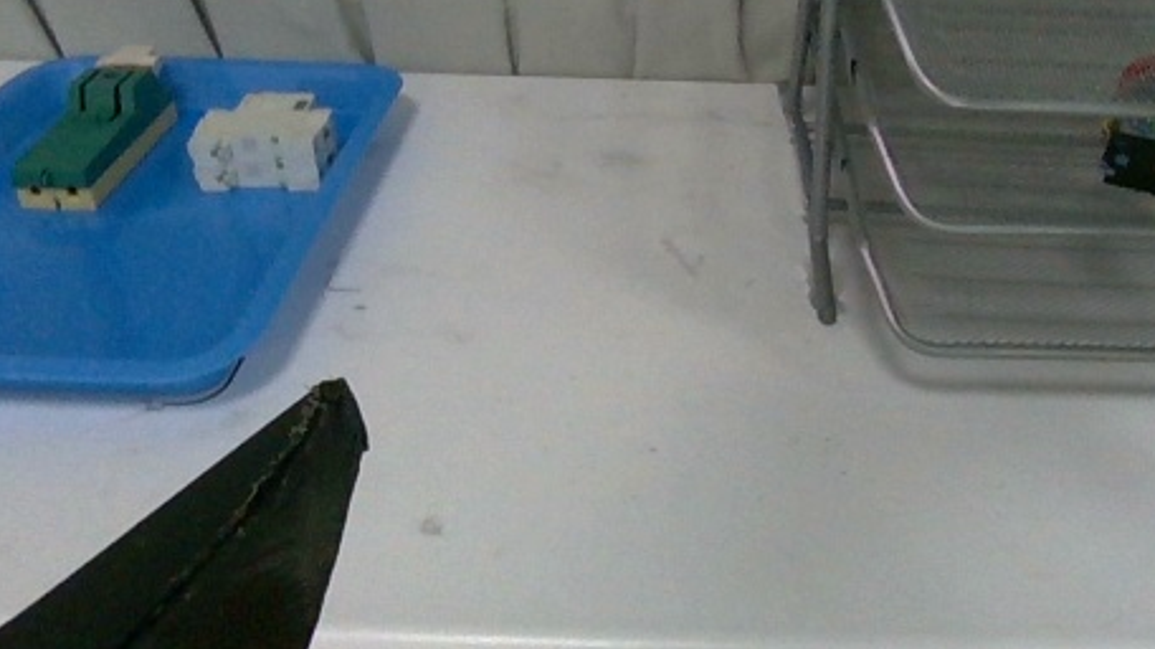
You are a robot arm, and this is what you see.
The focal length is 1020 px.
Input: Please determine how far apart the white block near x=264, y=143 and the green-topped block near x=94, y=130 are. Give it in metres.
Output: Roughly 0.111 m
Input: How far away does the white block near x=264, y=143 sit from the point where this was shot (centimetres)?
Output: Roughly 60.8 cm
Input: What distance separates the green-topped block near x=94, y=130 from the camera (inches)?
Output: Roughly 24.4 in
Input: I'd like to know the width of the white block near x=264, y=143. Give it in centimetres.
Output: Roughly 8.6 cm
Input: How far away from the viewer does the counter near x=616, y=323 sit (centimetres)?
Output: Roughly 52.5 cm
